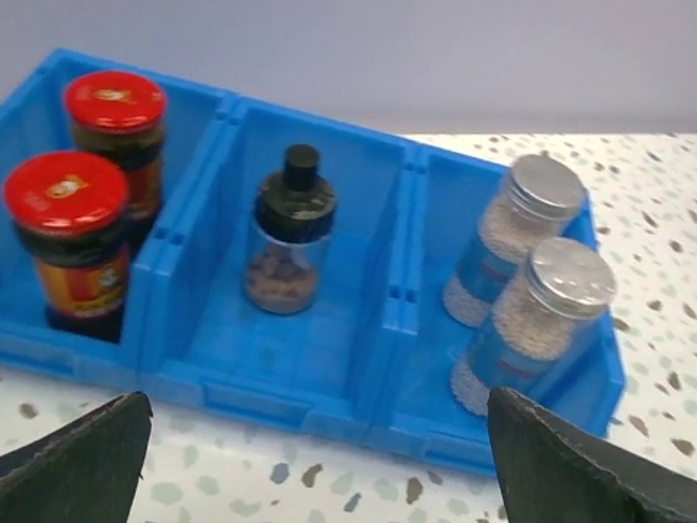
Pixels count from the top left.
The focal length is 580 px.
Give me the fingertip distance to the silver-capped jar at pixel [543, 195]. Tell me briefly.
About 0.306 m.

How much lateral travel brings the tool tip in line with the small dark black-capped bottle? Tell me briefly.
0.030 m to the left, roughly.

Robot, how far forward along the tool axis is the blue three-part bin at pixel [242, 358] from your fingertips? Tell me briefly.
0.183 m in the pointing direction.

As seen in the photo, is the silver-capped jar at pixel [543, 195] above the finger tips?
Yes.

